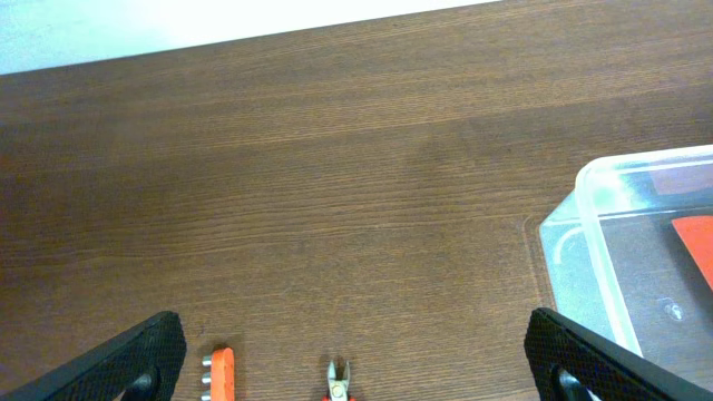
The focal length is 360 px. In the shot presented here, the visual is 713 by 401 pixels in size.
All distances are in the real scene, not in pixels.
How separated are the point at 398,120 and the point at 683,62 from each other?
11.03 inches

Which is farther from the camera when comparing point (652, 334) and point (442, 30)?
point (442, 30)

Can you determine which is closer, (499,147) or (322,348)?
(322,348)

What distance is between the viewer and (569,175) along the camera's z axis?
1.047 feet

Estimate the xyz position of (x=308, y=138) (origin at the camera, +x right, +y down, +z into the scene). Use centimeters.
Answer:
(-5.0, -6.3, 36.3)

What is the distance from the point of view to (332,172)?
1.136 feet

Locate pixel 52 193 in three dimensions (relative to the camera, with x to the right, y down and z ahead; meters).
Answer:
(-0.318, -0.009, 0.374)

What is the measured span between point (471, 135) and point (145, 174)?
0.330m

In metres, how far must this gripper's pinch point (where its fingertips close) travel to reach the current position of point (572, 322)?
0.052

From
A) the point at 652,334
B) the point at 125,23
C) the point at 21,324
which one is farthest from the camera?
the point at 125,23

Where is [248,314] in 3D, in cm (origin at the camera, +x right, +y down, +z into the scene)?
(-9.2, 9.6, 30.7)

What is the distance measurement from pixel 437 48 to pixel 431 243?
0.214 metres

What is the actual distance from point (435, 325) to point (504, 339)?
0.053 meters

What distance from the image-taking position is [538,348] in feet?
0.296

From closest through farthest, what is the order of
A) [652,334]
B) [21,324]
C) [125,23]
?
[652,334]
[21,324]
[125,23]

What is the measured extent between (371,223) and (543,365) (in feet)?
0.785

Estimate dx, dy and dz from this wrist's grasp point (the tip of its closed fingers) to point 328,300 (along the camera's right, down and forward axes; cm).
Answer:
(-2.4, 4.9, 20.9)

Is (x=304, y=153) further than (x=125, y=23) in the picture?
No

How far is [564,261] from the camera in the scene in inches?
11.25

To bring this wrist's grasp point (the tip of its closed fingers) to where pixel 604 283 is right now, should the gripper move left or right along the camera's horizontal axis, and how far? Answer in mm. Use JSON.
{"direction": "right", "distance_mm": 127}

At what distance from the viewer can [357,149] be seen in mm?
352

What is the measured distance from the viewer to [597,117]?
0.336 metres

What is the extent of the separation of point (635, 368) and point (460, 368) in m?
0.236

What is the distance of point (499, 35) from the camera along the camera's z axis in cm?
38.2

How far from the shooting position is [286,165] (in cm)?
35.4

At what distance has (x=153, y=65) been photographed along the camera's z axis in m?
0.423

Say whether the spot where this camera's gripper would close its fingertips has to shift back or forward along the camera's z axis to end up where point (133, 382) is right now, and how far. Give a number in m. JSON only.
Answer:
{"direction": "back", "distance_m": 0.021}
